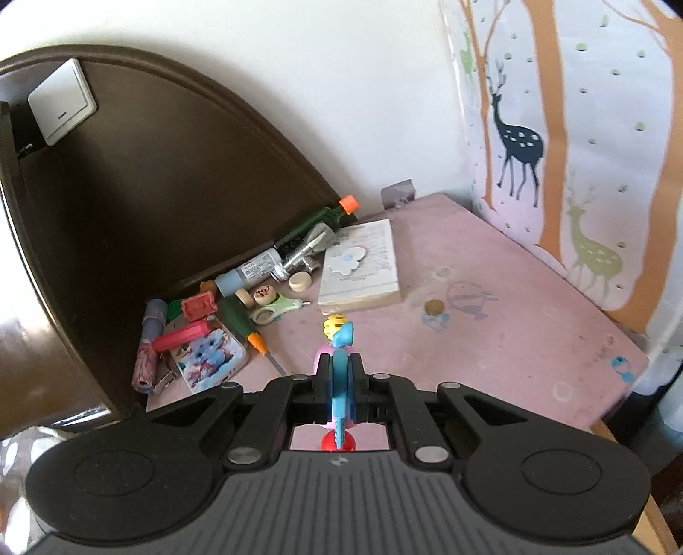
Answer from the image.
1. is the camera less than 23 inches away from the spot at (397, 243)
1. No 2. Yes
2
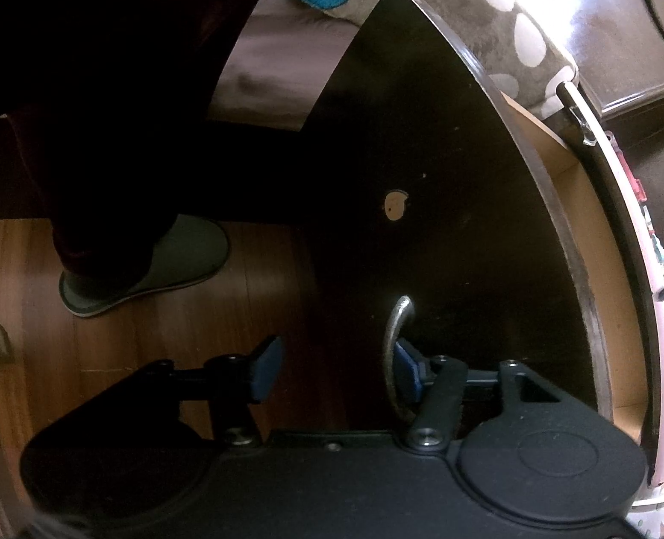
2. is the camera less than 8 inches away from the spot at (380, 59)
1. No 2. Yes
2
